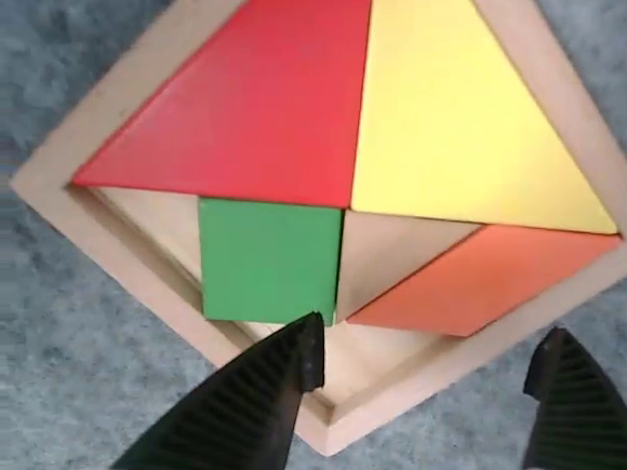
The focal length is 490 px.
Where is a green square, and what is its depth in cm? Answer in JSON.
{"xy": [269, 262], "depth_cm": 13.8}
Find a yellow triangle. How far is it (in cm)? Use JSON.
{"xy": [454, 131], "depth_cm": 12.3}
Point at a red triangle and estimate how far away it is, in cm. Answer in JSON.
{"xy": [269, 101], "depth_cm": 12.0}
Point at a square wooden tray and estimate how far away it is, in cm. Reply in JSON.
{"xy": [42, 183], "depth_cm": 12.8}
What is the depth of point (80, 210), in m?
0.130
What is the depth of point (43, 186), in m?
0.128
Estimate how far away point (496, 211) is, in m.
0.132
